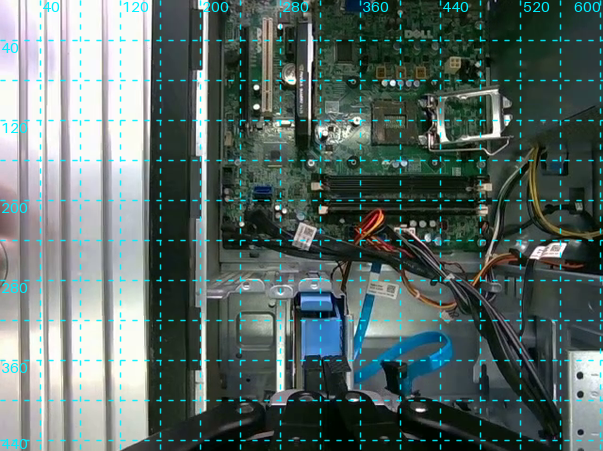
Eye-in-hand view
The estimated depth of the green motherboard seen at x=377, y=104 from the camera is 0.34 m.
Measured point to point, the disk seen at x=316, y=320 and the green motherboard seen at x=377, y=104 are 0.23 m apart.
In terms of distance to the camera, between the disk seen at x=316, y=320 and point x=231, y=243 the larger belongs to point x=231, y=243.
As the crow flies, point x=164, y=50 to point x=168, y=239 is 0.09 m.
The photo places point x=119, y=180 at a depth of 0.36 m.
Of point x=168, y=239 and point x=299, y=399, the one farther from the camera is point x=168, y=239.
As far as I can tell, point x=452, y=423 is 0.10 m from the camera.
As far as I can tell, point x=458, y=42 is 0.34 m from the camera.
